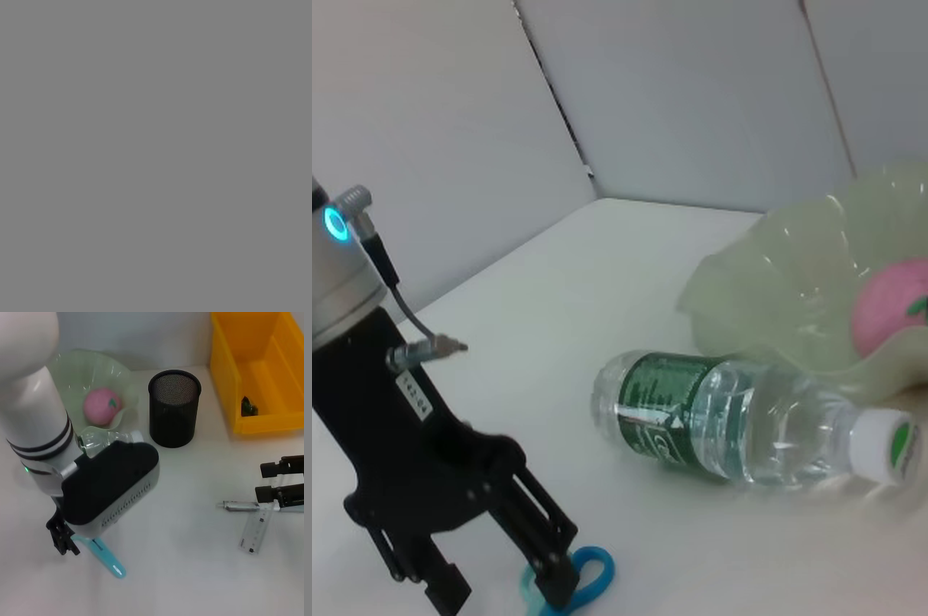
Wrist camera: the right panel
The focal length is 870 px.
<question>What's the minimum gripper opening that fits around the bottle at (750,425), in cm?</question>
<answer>It measures about 6.1 centimetres.</answer>
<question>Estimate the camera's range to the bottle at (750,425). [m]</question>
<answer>That's 0.416 metres.</answer>
